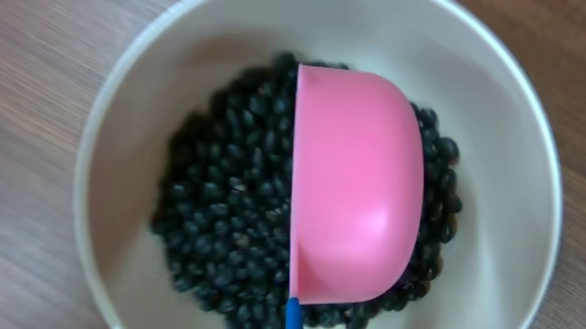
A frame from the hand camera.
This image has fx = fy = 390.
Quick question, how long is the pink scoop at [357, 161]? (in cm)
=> 7.0 cm.
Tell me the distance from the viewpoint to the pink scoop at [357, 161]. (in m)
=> 0.107 m.
